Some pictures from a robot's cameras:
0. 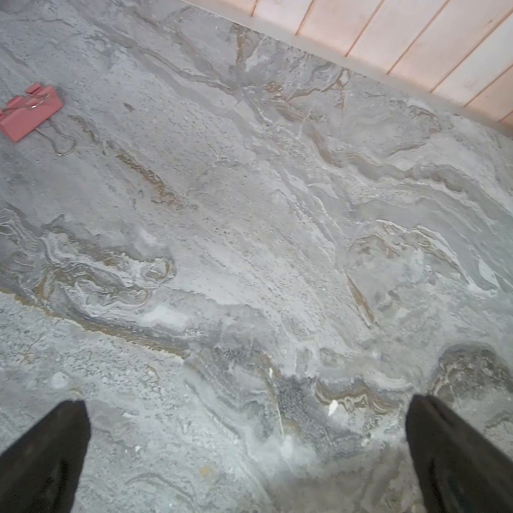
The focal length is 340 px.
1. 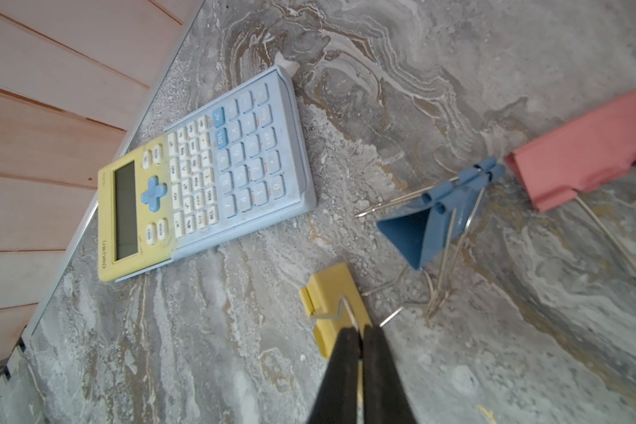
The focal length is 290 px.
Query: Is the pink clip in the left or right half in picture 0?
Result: left
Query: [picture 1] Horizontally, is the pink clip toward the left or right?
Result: right
